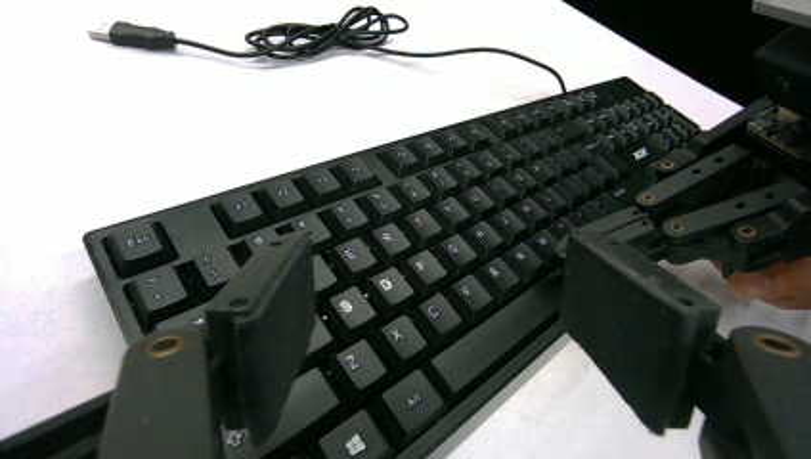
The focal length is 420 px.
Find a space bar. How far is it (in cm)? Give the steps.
Pixel: (458, 370)
Endpoints: (487, 321), (509, 352)
Span in pixels = sqrt((509 - 487)**2 + (352 - 321)**2) = 38 px
True span ~ 1.4 cm
Distance from the camera = focal length * true span / span in pixels = 420 * 1.4 / 38 = 15.5 cm
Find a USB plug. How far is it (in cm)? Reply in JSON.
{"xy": [125, 33], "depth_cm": 24.8}
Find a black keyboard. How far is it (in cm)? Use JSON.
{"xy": [437, 215], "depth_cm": 19.9}
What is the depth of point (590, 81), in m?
0.397
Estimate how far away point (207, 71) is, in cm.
25.7
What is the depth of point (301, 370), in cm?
13.7
